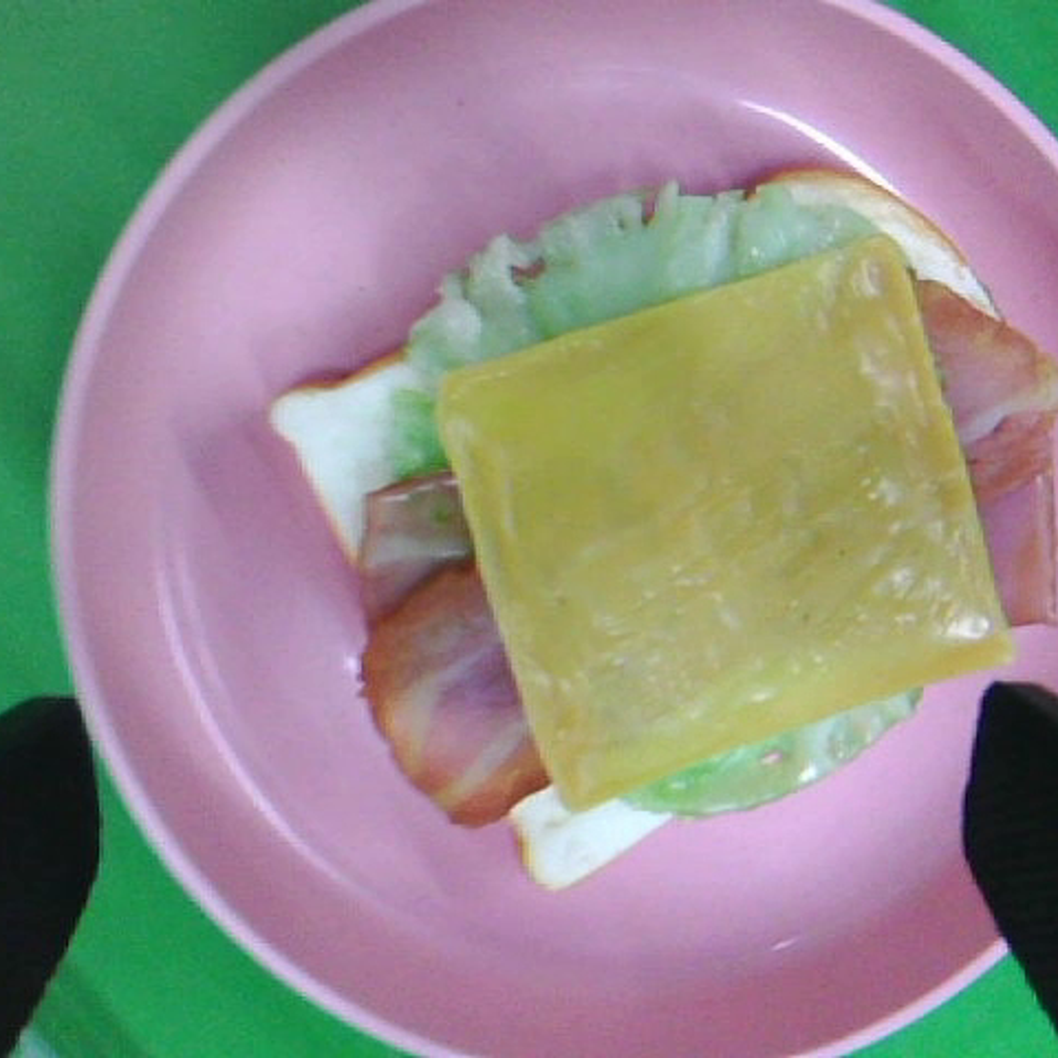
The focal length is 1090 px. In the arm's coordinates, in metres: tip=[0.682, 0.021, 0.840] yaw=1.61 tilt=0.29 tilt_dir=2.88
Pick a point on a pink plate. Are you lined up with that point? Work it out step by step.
Pink plate: at (419, 131)
Where the gripper would land: (491, 636)
Offset right in the image: about -0.012 m
Offset up in the image: about 0.090 m
Image right, in the arm's axes = (cos(yaw), sin(yaw)) = (cos(1.61), sin(1.61)) = (-0.039, 0.999)
Image up, in the arm's axes = (-sin(yaw), cos(yaw)) = (-0.999, -0.039)
Move = offset right * image right + offset up * image up = -0.012 * (-0.039, 0.999) + 0.090 * (-0.999, -0.039) = (-0.089, -0.015) m
New position = tip + move = (0.682, 0.021) + (-0.089, -0.015) = (0.593, 0.006) m
Distance to move = sqrt((-0.089)^2 + (-0.015)^2) = 0.090 m
Lined up (within 0.02 m)? 0.090 >= 0.02, so no
